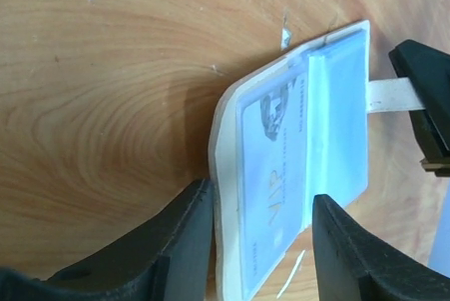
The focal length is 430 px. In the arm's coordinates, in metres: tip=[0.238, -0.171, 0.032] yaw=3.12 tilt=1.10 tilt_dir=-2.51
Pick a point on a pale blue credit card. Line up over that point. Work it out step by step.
Pale blue credit card: pixel (272, 137)
Going straight down, the gripper lands at: (226, 189)
Error right in the image: about 0.032 m
Error up in the image: about 0.013 m
Image right, in the arm's axes = (cos(yaw), sin(yaw)) = (cos(3.12), sin(3.12)) = (-1.000, 0.022)
Image up, in the arm's axes = (-sin(yaw), cos(yaw)) = (-0.022, -1.000)
Move = error right * image right + error up * image up = 0.032 * (-1.000, 0.022) + 0.013 * (-0.022, -1.000) = (-0.032, -0.012) m
New position = tip + move = (0.238, -0.171) + (-0.032, -0.012) = (0.206, -0.183) m
Length of the move = sqrt((-0.032)^2 + (-0.012)^2) = 0.034 m
Lined up already (within 0.02 m)? 0.034 >= 0.02, so no
